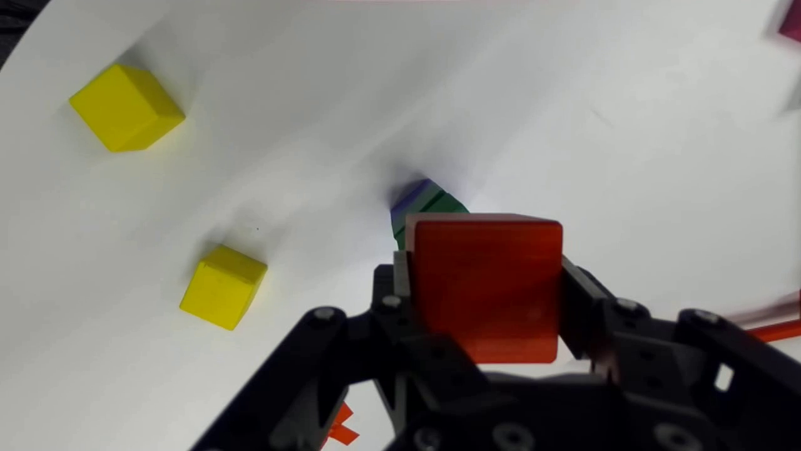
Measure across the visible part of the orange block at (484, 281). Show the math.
True size ~ 5.0 cm
Endpoints: (484, 215), (484, 363)
Size in pixels = 363 - 215 = 148 px
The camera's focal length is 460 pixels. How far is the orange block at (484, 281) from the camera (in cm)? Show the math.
Distance from the camera = focal length * true size / size in pixels = 460 * 5.0 / 148 = 15.5 cm
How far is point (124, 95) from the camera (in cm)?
34.0
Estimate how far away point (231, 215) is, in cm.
41.0
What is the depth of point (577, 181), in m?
0.421
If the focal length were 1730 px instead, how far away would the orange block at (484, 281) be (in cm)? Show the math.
Distance from the camera = focal length * true size / size in pixels = 1730 * 5.0 / 148 = 58.4 cm
